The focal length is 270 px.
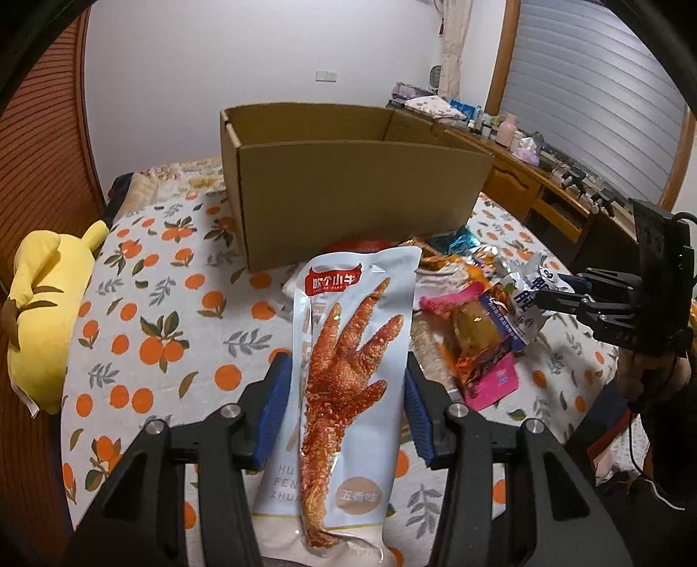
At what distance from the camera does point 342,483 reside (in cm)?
9.2

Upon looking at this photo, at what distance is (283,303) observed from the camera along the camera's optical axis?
0.227 meters

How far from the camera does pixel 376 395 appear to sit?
10.9 centimetres

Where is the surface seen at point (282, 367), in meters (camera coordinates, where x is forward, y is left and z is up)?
(0.105, 0.027, -0.032)

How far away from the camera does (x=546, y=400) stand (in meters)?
0.184

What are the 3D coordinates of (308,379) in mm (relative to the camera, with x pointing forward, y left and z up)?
(117, 17, -41)

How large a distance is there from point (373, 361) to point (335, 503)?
0.222 feet

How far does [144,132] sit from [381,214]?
2064 mm

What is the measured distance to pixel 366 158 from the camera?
0.206 metres

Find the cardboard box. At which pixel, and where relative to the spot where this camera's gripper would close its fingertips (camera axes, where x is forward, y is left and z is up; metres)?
(349, 192), offset (0.096, -0.003, 0.121)

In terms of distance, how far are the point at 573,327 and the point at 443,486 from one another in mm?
279

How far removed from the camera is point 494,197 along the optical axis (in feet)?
4.392

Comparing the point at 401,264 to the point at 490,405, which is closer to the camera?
the point at 401,264

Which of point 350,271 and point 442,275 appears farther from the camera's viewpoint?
point 442,275

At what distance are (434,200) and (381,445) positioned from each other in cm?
26.8

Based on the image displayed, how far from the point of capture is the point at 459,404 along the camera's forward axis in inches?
3.07

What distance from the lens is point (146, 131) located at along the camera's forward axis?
1.255 metres

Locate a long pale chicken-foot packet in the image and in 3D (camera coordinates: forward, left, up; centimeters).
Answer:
(349,392), at (11.1, -0.1, -4.5)

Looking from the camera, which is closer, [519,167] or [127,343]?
[127,343]
